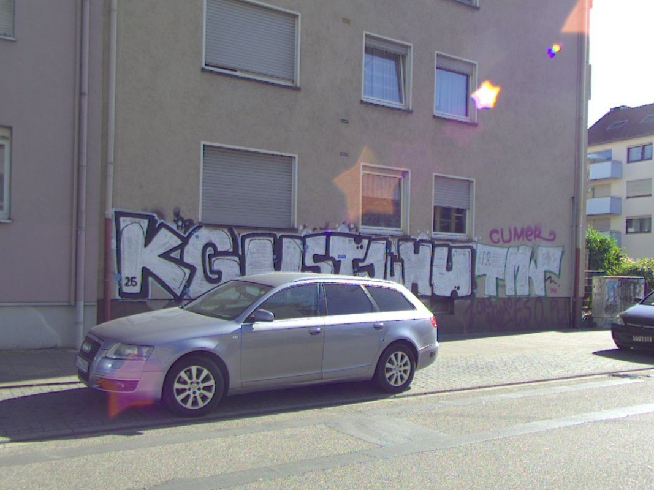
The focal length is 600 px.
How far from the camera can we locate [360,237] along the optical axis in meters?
13.2

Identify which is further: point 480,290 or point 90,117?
point 480,290

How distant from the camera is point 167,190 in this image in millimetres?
10666

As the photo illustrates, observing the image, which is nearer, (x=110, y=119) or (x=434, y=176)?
(x=110, y=119)

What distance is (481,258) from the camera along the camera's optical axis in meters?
15.4

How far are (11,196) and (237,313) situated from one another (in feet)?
16.0

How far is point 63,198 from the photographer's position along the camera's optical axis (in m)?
9.61

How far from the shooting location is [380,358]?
7734 mm

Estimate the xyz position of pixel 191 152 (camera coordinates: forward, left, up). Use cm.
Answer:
(1097, 250, 163)

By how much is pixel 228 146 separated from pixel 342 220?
116 inches

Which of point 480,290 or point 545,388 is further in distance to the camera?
point 480,290

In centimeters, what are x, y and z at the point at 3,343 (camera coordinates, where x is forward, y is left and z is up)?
(906, 509, -148)

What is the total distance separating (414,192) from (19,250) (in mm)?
8486

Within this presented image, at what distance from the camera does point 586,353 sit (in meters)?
11.7

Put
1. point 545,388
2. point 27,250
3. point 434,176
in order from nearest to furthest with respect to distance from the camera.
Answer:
point 545,388 → point 27,250 → point 434,176

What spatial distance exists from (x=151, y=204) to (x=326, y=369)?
16.3ft

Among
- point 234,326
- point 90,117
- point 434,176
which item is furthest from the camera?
point 434,176

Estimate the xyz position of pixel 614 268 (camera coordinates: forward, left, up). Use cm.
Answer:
(1928, -877, -72)

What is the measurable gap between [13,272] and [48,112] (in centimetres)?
255

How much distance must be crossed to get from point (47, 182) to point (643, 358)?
10916 mm

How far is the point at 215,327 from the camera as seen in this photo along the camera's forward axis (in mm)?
6423

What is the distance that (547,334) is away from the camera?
1455 centimetres

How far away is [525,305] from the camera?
16390mm
